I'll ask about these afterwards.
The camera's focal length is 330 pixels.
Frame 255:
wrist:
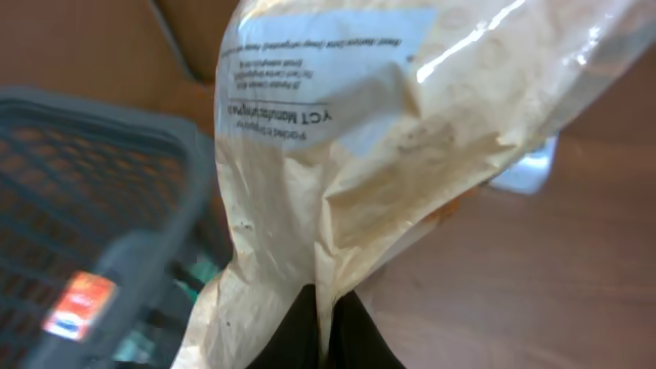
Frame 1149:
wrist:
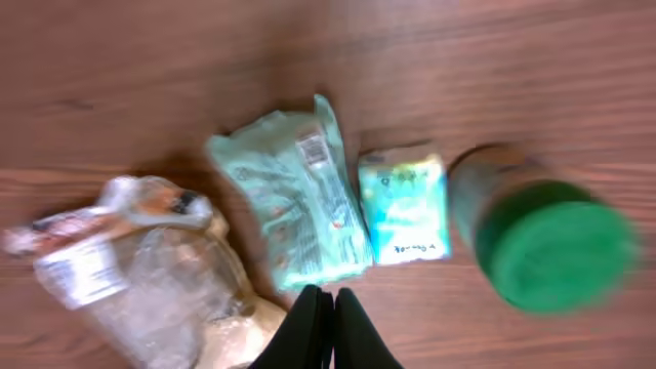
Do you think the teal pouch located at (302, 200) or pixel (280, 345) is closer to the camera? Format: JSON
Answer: {"answer": "pixel (280, 345)"}
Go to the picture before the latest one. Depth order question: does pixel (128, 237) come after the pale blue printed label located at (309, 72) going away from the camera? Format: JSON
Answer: {"answer": true}
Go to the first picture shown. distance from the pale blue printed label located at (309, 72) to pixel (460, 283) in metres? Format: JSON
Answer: {"answer_m": 0.450}
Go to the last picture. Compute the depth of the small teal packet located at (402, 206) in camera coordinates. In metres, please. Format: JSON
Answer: {"answer_m": 0.209}
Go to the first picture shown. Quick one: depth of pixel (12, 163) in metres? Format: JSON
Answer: {"answer_m": 0.354}
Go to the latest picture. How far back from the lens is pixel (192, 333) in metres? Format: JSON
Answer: {"answer_m": 0.244}
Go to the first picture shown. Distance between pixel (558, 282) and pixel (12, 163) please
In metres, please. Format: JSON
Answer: {"answer_m": 0.680}
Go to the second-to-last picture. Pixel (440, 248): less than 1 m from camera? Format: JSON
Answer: {"answer": true}
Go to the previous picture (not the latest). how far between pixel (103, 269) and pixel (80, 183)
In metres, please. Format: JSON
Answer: {"answer_m": 0.138}
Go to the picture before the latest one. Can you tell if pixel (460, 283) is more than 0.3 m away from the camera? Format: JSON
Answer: {"answer": true}
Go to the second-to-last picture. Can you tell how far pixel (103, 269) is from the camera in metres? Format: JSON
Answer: {"answer_m": 0.474}
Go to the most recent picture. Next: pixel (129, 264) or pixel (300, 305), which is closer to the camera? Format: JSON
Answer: {"answer": "pixel (300, 305)"}
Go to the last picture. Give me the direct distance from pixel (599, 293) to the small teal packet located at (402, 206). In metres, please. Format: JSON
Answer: {"answer_m": 0.109}
